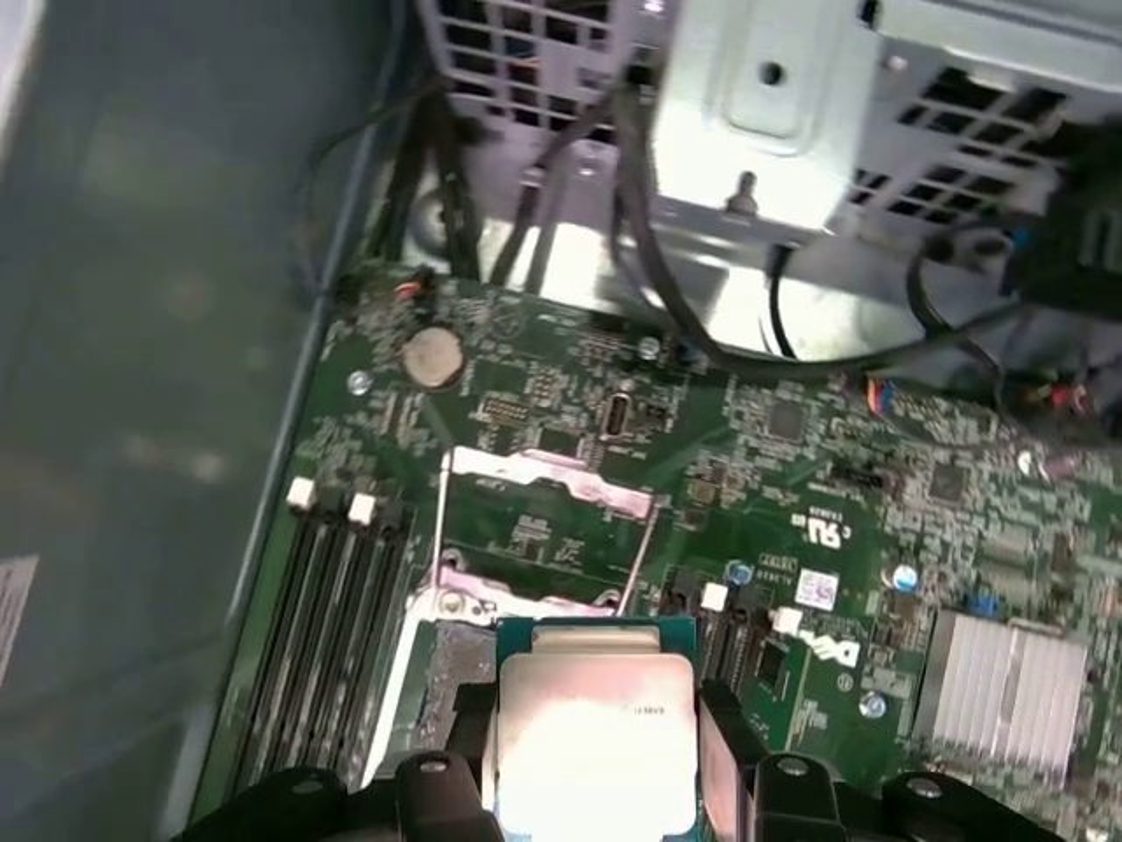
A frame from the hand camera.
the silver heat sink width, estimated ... 4.8 centimetres
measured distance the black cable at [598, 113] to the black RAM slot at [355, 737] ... 22.2 centimetres
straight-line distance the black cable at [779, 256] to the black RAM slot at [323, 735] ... 22.9 centimetres
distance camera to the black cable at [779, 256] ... 25.1 centimetres
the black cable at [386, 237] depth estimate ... 26.1 centimetres
